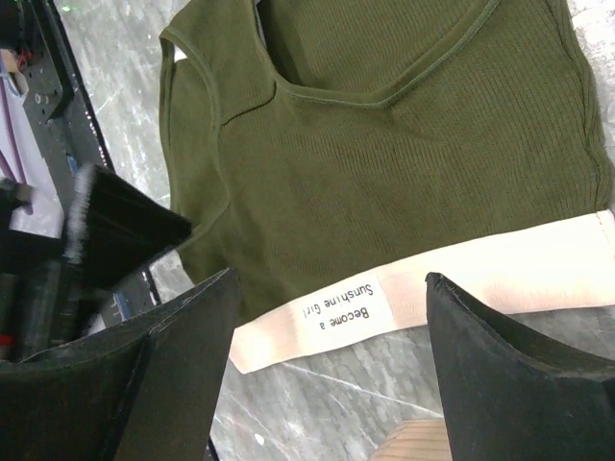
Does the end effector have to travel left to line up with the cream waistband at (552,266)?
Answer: no
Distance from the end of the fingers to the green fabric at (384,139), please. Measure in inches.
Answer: about 3.5 inches
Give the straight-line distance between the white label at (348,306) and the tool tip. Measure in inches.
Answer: about 4.0 inches
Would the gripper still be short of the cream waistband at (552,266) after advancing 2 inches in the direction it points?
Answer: no
